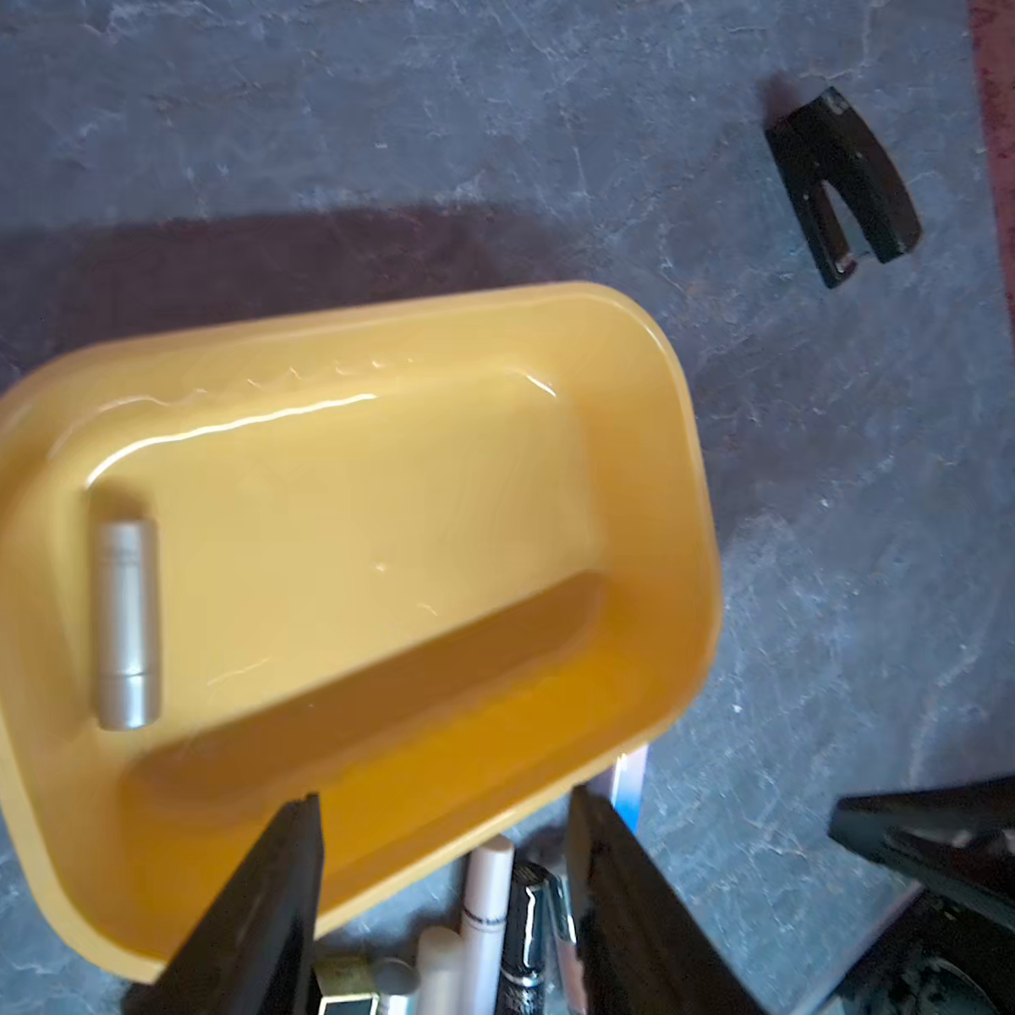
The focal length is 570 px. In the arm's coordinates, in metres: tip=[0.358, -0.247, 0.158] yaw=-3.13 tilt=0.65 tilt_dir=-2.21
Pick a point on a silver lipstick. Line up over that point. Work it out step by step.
Silver lipstick: pixel (126, 622)
Spot straight below the gripper: (293, 652)
Gap right in the image ≈ -0.057 m
Gap up in the image ≈ 0.018 m
Image right, in the arm's axes = (cos(yaw), sin(yaw)) = (cos(-3.13), sin(-3.13)) = (-1.000, -0.012)
Image up, in the arm's axes = (-sin(yaw), cos(yaw)) = (0.012, -1.000)
Move = gap right × image right + gap up × image up = -0.057 × (-1.000, -0.012) + 0.018 × (0.012, -1.000) = (0.057, -0.017) m
Goal = tip + move = (0.358, -0.247) + (0.057, -0.017) = (0.415, -0.264) m
Length of the move = √(0.057² + (-0.017)²) = 0.059 m
Lined up to begin with (within 0.02 m)? 0.059 ≥ 0.02, so no
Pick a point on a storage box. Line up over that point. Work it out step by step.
Storage box: pixel (639, 493)
Spot straight below the gripper: (293, 652)
Gap right in the image ≈ 0.148 m
Gap up in the image ≈ 0.059 m
Image right, in the arm's axes = (cos(yaw), sin(yaw)) = (cos(-3.13), sin(-3.13)) = (-1.000, -0.012)
Image up, in the arm's axes = (-sin(yaw), cos(yaw)) = (0.012, -1.000)
Move = gap right × image right + gap up × image up = 0.148 × (-1.000, -0.012) + 0.059 × (0.012, -1.000) = (-0.147, -0.061) m
Goal = tip + move = (0.358, -0.247) + (-0.147, -0.061) = (0.211, -0.308) m
Length of the move = √((-0.147)² + (-0.061)²) = 0.159 m
Lined up to begin with (within 0.02 m)? 0.159 ≥ 0.02, so no
